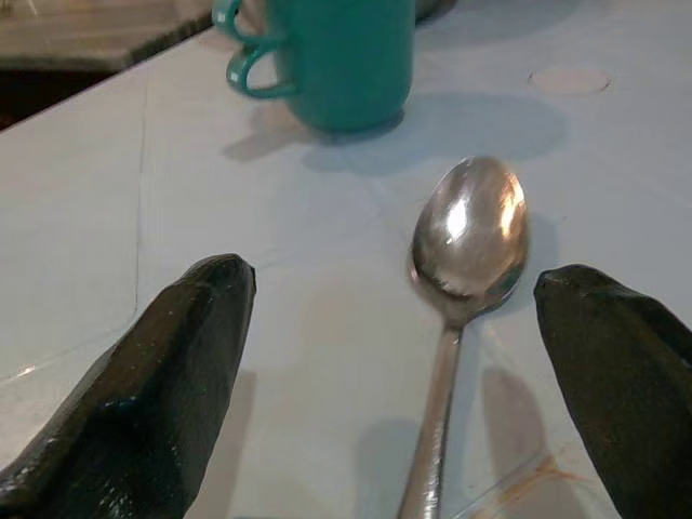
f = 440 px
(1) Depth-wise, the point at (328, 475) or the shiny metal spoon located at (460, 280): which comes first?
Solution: point at (328, 475)
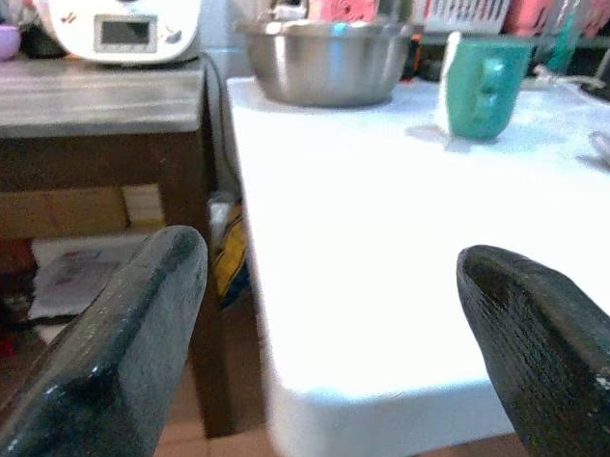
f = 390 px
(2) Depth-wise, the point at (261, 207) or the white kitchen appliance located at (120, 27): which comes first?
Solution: point at (261, 207)
